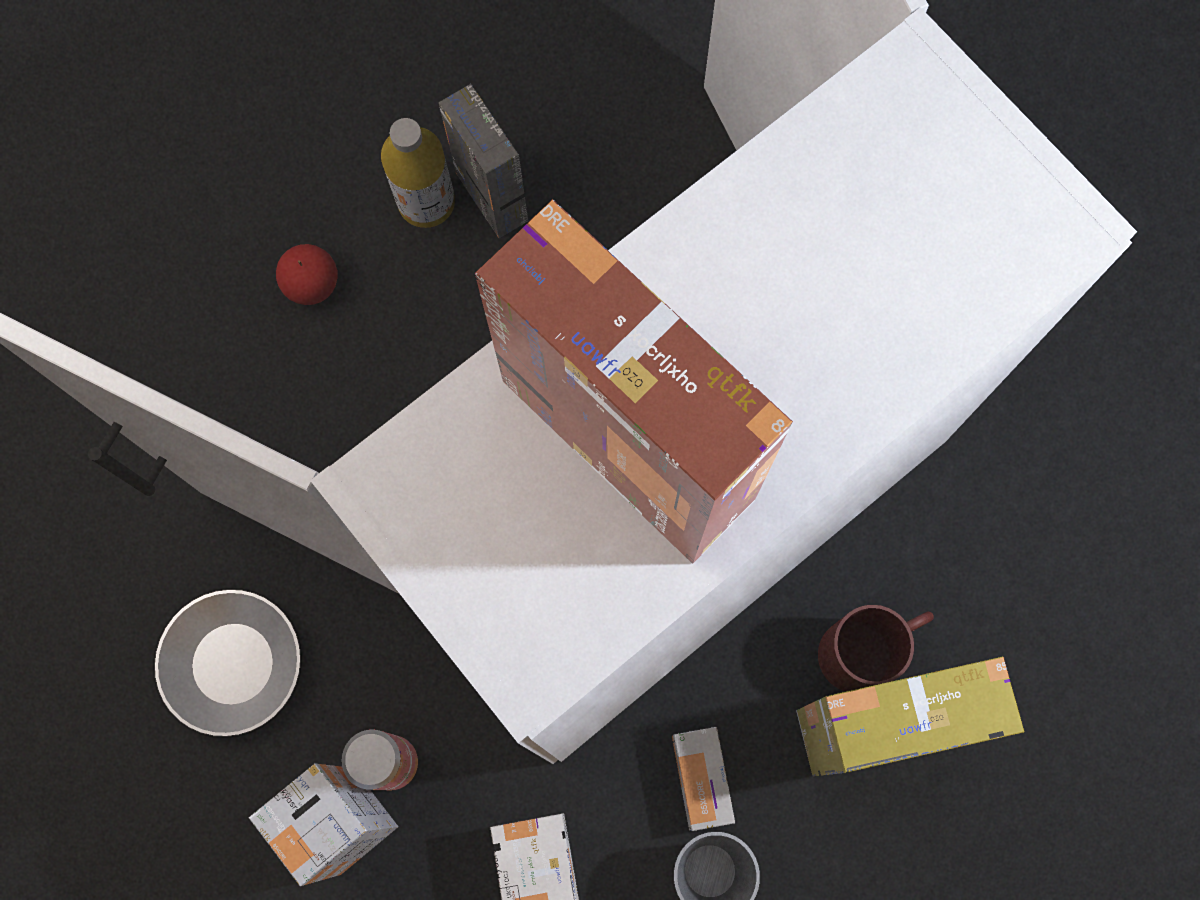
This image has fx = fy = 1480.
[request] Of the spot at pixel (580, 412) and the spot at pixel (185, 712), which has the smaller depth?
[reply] the spot at pixel (580, 412)
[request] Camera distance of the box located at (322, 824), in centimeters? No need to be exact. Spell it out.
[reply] one hundred twenty-six centimetres
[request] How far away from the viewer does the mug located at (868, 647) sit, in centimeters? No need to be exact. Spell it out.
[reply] one hundred forty-eight centimetres
